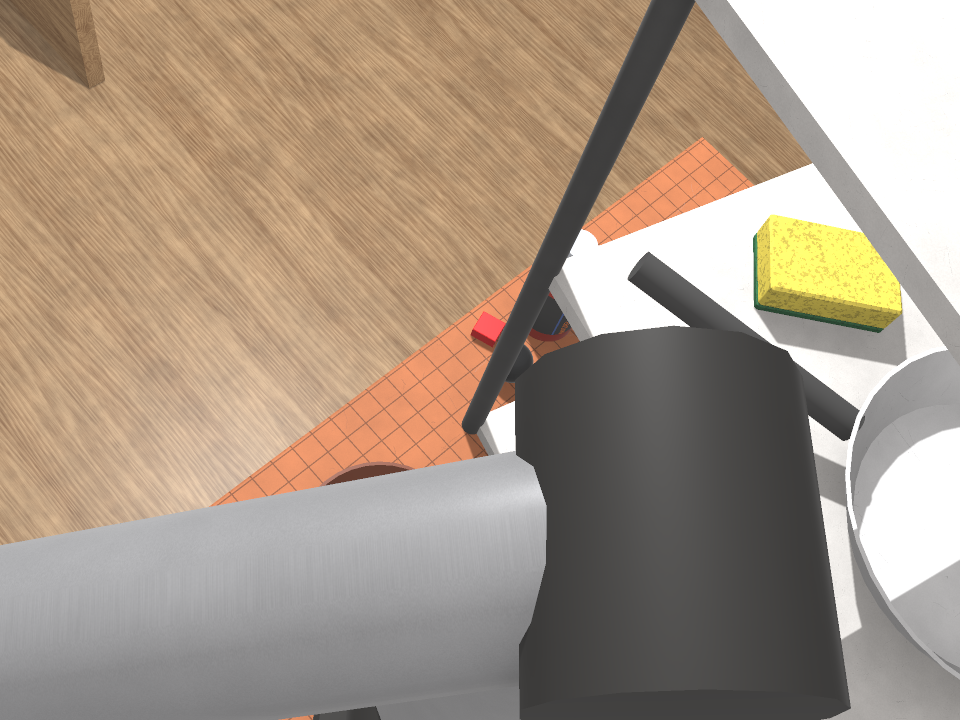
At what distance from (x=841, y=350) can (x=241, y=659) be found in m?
0.523

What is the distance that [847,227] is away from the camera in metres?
0.781

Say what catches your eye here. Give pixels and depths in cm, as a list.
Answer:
- block (488, 329): 100.7 cm

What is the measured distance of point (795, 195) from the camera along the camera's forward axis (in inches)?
30.90

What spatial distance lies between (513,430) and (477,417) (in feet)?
0.148

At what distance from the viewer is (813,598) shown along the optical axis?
30.5 centimetres

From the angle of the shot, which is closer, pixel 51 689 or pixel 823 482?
pixel 51 689

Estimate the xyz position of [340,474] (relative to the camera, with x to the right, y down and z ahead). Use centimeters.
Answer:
(-11.9, 9.8, 89.9)

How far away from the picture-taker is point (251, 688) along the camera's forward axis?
342 mm

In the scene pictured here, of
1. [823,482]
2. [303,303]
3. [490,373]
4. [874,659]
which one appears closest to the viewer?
[874,659]

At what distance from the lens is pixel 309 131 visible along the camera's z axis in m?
2.104

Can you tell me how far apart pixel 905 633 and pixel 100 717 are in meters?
0.464

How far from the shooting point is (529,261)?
81.44 inches

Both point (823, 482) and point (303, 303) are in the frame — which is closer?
point (823, 482)

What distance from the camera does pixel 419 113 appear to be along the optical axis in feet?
7.133

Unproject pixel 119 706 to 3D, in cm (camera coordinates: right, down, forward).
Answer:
(-12.0, 11.5, 35.1)

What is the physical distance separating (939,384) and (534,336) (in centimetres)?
40.7

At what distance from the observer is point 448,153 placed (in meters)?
2.144
